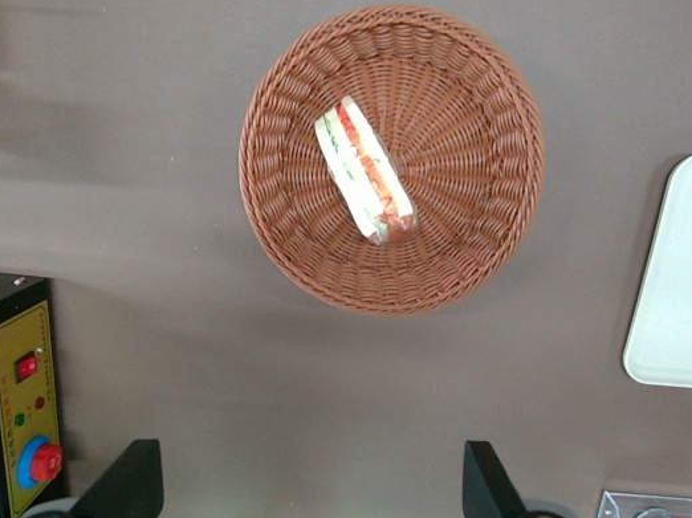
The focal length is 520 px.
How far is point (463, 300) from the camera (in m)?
0.588
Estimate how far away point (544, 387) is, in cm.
61.6
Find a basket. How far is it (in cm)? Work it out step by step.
Pixel: (447, 101)
Endpoints: (391, 5), (391, 314)
Apparent span = 314 − 5 = 309 px
Real span ≈ 29.0 cm
Depth = focal length × real span ÷ apparent span = 520 × 29.0 ÷ 309 = 48.8 cm
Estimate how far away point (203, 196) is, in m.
0.563
